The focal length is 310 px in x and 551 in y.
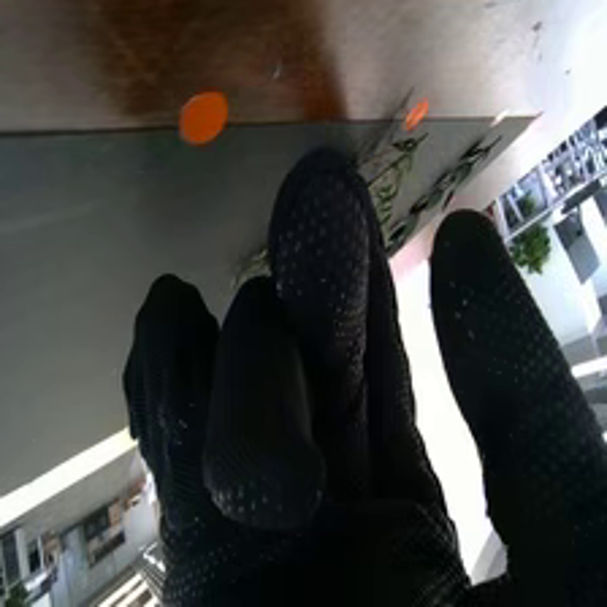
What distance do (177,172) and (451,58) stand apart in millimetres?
107

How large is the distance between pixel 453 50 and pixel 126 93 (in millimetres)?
115

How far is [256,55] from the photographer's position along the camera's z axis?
77mm

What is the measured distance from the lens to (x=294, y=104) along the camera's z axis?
0.096 m

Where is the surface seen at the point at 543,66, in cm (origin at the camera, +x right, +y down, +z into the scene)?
(13.8, -7.7, 17.8)

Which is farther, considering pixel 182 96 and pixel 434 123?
pixel 434 123

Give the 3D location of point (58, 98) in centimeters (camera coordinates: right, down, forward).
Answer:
(-5.0, -2.3, 6.1)

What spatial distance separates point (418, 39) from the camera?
10.4cm

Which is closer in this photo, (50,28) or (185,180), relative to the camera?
(50,28)

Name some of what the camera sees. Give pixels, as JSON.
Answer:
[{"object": "leafy sprig", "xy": [394, 174]}]

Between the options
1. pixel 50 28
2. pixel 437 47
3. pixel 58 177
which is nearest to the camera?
pixel 50 28

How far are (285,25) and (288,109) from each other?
0.86 inches

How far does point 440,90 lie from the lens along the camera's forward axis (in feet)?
0.449

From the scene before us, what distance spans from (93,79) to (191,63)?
19 millimetres

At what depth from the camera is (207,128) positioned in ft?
0.282

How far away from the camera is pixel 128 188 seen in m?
0.086

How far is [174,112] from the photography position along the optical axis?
77 mm

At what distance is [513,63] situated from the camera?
0.506 feet
